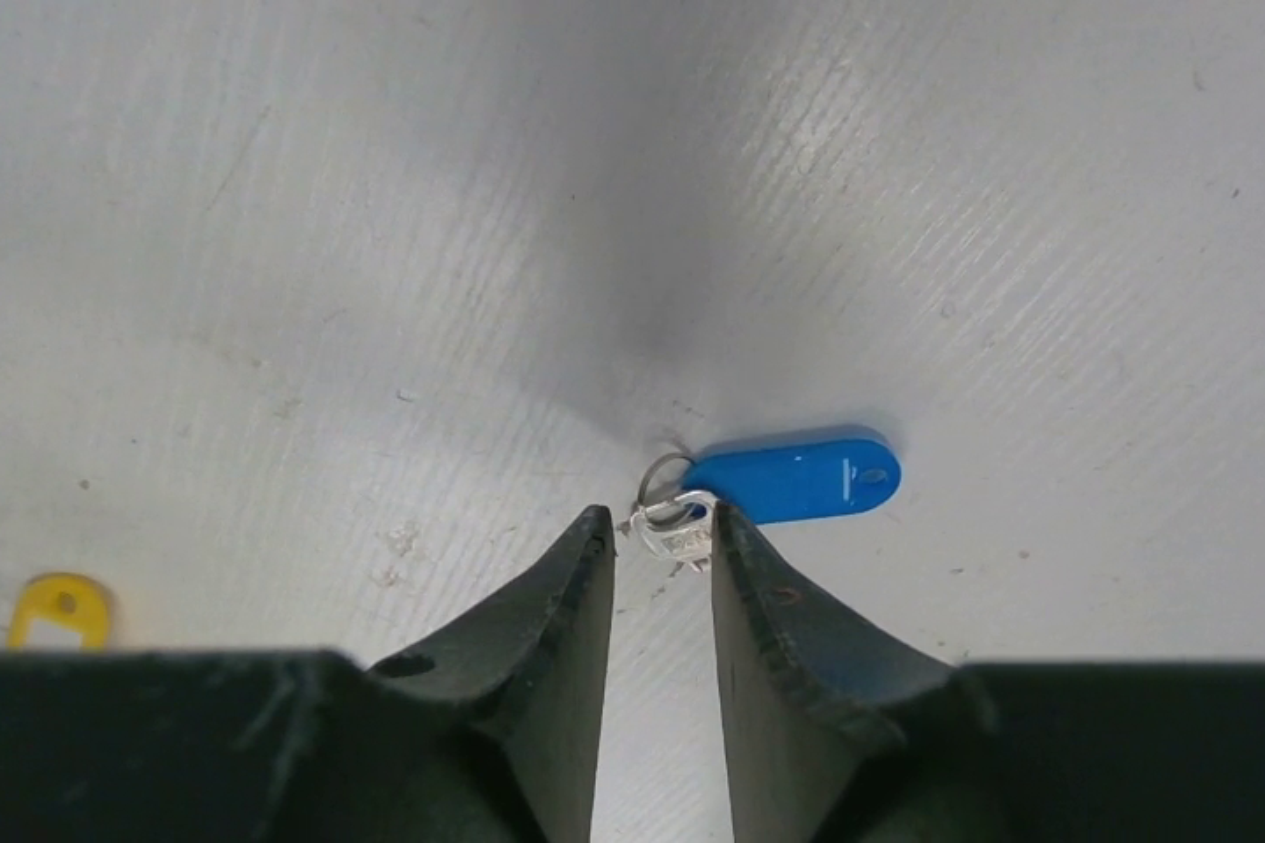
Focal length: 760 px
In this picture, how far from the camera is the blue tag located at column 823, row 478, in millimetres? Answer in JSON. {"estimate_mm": 170}
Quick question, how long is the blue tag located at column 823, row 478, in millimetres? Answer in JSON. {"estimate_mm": 43}
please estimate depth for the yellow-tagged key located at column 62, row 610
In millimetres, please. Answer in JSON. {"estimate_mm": 190}
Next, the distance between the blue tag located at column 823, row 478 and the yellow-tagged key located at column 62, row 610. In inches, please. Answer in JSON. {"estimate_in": 7.6}
